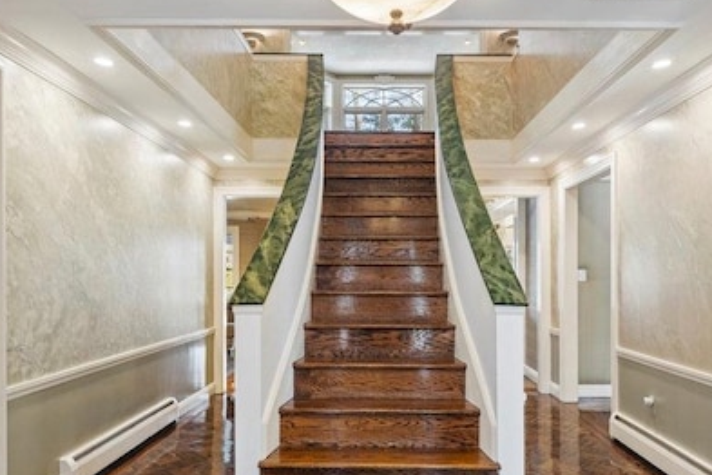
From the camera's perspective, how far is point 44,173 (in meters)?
3.20

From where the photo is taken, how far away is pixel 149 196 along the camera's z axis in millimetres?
4567

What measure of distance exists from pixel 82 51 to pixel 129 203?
1.32 metres

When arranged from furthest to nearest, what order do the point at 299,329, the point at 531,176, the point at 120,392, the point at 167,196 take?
the point at 531,176 > the point at 167,196 > the point at 120,392 > the point at 299,329

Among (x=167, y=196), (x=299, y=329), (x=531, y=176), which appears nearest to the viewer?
(x=299, y=329)

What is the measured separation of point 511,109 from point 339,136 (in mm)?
1954

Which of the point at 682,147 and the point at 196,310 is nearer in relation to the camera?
the point at 682,147

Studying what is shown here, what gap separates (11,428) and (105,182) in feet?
5.54

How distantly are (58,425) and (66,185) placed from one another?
138cm

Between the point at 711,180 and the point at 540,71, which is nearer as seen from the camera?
the point at 711,180

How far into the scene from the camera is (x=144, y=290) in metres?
4.41

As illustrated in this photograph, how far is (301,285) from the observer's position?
3492 millimetres

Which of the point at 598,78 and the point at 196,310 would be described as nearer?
the point at 598,78

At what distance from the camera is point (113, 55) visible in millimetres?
3218

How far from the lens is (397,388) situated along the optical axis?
3149mm

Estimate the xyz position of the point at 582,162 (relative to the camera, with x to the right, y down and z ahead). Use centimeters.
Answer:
(208, -68, 516)

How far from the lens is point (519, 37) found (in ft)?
20.6

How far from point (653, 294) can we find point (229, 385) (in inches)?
181

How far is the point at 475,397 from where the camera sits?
2.90m

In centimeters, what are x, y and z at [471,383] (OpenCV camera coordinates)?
(62, 78, 296)

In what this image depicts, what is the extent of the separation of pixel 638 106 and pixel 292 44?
5.38m

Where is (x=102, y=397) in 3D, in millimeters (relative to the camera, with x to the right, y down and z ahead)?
(-1663, 1061, 3731)

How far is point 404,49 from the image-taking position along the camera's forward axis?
27.2 feet
